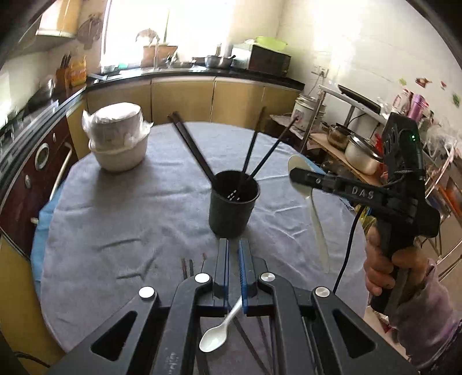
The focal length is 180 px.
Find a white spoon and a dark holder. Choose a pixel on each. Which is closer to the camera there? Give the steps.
White spoon: at (214, 337), depth: about 19.7 cm
Dark holder: at (228, 216), depth: about 28.7 cm
Comparison: 19.7 < 28.7
Closer: white spoon
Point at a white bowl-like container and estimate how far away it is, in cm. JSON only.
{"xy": [122, 159], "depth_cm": 37.2}
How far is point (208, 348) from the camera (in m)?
0.18
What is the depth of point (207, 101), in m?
1.10
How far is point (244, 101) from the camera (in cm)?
121.0
